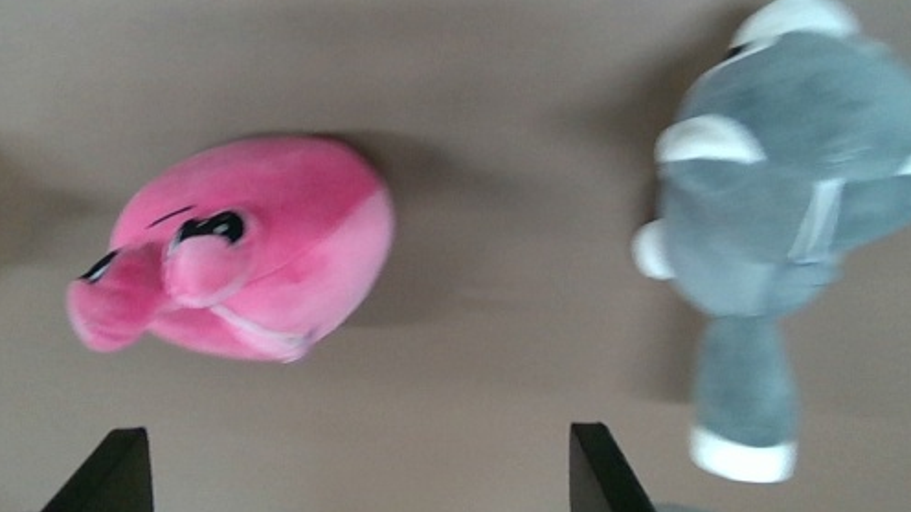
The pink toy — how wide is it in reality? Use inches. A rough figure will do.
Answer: 7in
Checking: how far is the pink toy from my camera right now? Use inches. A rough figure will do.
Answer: 15in
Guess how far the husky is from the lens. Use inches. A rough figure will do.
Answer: 13in
